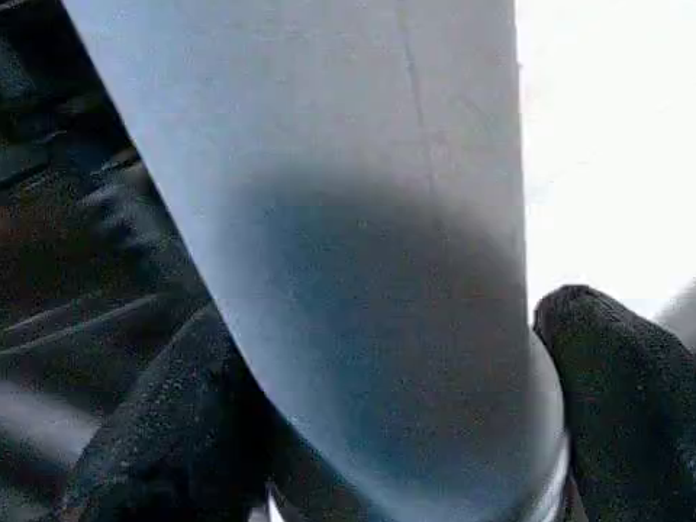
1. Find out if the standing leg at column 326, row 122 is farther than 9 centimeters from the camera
No
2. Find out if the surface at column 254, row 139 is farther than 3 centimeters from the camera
Yes
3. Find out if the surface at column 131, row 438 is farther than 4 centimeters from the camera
Yes
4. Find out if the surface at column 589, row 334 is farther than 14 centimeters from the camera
No
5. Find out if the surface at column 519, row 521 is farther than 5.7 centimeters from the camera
Yes
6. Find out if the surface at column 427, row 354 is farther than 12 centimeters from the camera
No
